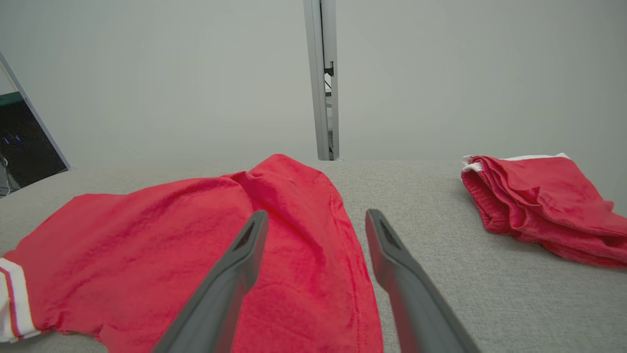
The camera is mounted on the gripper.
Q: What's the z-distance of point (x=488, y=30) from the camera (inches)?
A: approx. 20.6 in
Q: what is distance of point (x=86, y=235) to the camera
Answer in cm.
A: approx. 23.3 cm
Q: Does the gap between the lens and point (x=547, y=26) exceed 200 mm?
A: yes
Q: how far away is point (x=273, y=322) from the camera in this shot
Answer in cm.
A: approx. 16.3 cm
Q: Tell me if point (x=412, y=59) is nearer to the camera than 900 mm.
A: yes
